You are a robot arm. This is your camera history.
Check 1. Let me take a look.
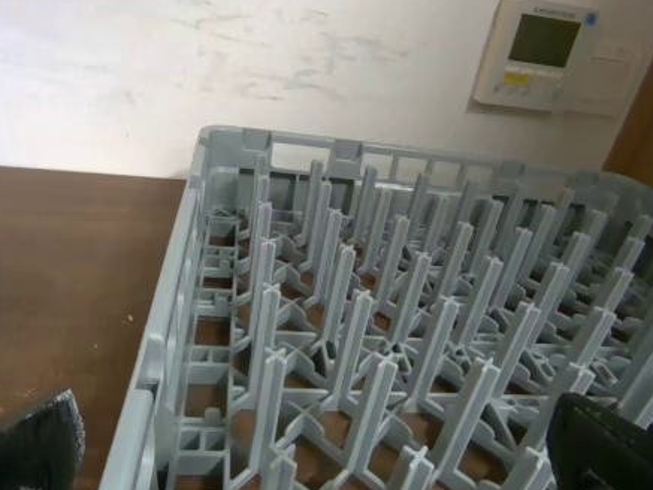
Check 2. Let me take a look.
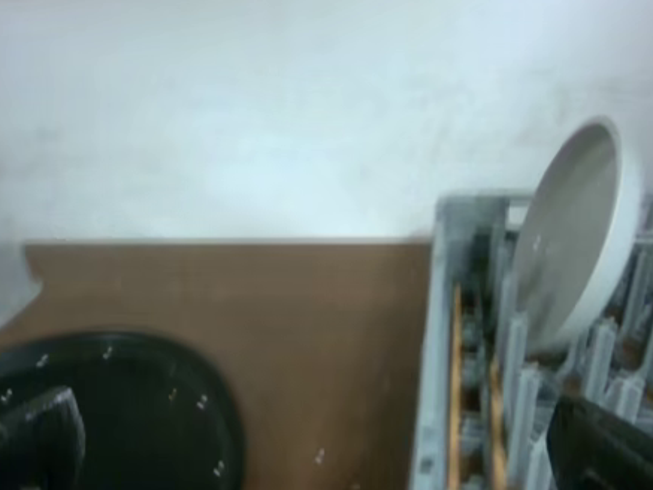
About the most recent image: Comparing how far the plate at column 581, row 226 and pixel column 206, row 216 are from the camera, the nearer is the plate at column 581, row 226.
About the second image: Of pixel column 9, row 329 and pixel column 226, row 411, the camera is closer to pixel column 226, row 411.
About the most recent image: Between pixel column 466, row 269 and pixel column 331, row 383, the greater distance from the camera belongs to pixel column 466, row 269.
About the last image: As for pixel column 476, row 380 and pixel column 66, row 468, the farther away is pixel column 476, row 380.
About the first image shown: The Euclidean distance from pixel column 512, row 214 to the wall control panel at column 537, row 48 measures 8.5 inches.
